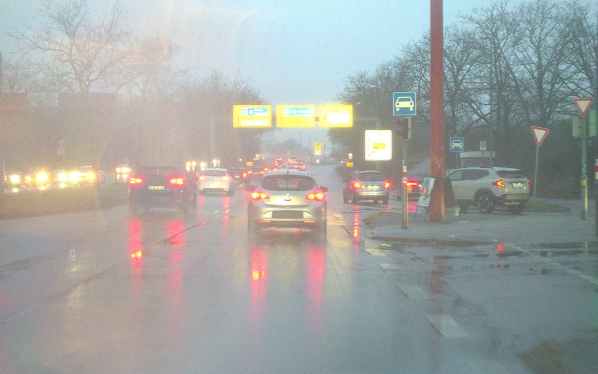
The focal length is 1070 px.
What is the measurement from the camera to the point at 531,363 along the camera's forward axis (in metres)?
8.53

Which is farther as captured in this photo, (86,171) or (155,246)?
(86,171)

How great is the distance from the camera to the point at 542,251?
39719 millimetres

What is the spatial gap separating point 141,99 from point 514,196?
40.6 metres

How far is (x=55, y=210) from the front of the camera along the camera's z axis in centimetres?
3231

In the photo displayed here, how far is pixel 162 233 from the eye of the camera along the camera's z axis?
3246 centimetres

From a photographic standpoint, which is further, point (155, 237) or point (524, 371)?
point (155, 237)

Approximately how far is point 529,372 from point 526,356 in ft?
1.37

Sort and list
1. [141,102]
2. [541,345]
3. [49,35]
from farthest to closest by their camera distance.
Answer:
[141,102] → [49,35] → [541,345]

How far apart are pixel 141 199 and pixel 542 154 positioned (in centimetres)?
1567

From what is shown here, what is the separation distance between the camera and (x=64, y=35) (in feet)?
193

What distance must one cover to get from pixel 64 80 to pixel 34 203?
22.3m

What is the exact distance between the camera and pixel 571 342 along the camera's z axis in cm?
903

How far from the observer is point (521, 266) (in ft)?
131

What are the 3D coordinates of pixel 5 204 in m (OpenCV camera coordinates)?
(-9.75, 0.70, 35.72)

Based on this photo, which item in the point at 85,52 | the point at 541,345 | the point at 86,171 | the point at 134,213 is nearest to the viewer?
the point at 541,345

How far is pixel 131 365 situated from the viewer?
8.14 m

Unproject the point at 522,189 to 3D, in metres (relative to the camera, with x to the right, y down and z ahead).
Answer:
(7.61, 0.19, 36.03)

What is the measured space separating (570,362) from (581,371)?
0.32m

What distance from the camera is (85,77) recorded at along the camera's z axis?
5666 centimetres

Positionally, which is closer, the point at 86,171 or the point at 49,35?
the point at 49,35

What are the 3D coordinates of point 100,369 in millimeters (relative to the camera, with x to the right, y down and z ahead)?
(-1490, 1400, 8076)

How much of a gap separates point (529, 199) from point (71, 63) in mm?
31167
